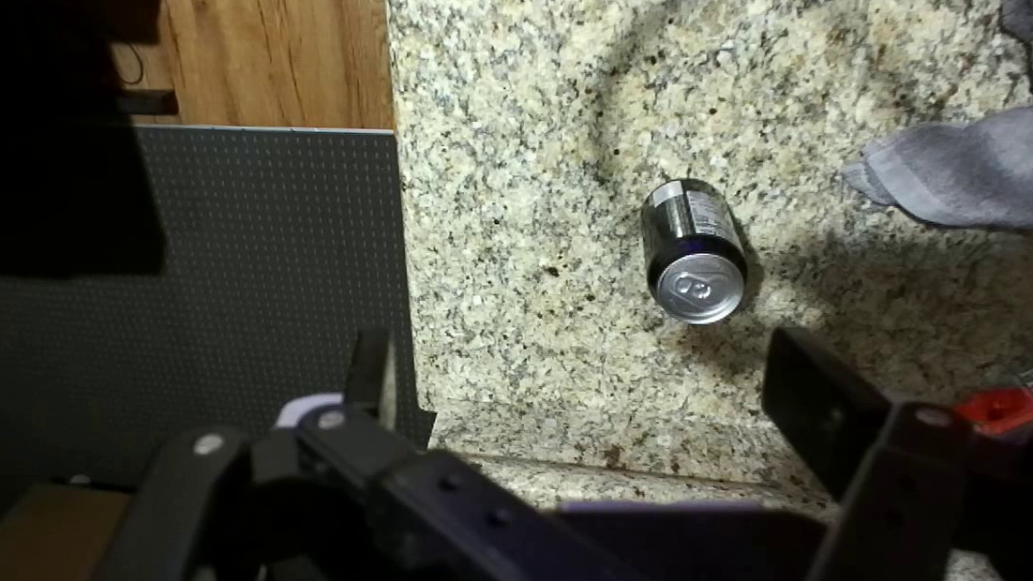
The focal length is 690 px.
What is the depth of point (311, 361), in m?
1.870
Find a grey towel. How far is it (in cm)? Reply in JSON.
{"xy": [977, 173], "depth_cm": 44.3}
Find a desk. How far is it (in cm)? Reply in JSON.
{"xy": [527, 186], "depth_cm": 56.5}
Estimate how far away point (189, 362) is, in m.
1.946
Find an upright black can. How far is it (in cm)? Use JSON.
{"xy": [695, 252], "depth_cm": 44.4}
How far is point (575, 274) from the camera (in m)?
0.600
